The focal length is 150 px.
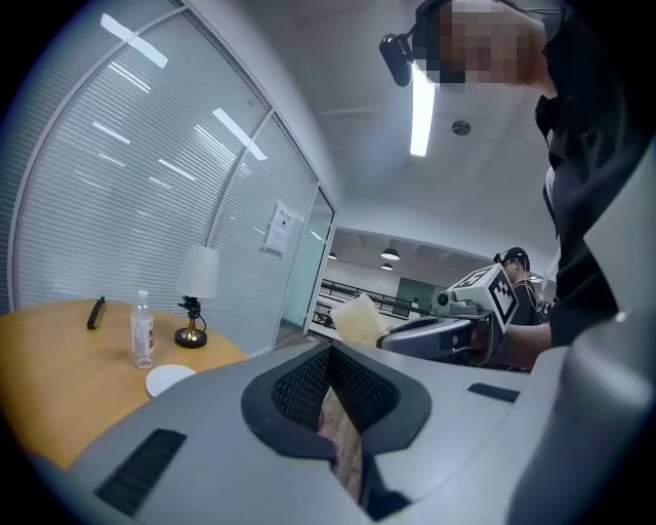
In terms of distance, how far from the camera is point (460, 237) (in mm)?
2149

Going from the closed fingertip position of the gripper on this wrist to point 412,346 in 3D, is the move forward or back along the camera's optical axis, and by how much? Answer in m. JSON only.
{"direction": "forward", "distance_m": 0.024}

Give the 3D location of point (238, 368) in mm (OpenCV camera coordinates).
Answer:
(-49, 58, 67)

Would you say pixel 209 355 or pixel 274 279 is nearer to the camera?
pixel 209 355

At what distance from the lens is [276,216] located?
146.5cm

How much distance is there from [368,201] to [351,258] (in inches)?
89.79

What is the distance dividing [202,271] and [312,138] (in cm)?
202.7

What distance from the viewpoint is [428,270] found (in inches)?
162.33

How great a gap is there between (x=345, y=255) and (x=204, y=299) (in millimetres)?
4268

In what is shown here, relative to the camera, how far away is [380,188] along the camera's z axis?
279.6cm

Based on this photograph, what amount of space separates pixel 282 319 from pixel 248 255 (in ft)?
3.870

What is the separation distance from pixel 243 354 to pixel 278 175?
1462 millimetres

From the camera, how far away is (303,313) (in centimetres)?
266.0

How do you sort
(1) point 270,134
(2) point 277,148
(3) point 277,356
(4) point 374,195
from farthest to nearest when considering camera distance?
(4) point 374,195 > (2) point 277,148 > (1) point 270,134 > (3) point 277,356

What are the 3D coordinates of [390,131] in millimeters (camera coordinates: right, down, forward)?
(844, -1788, 1661)

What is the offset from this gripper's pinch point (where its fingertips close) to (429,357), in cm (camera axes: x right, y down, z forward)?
(9.7, 4.5, 1.8)

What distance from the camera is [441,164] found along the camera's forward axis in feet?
6.061

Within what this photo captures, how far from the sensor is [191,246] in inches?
17.03

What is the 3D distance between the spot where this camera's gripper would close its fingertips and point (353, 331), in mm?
62

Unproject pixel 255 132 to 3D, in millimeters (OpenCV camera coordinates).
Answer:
(-581, -1041, 958)

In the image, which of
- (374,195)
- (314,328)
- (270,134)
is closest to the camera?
(270,134)

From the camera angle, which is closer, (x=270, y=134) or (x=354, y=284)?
(x=270, y=134)

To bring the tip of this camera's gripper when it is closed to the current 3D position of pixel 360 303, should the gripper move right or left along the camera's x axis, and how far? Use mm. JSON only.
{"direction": "right", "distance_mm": 26}

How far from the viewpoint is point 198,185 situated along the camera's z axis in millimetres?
720

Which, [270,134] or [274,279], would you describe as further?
[274,279]

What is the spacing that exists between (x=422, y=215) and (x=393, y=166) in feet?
3.277

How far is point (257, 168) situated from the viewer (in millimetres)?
1099
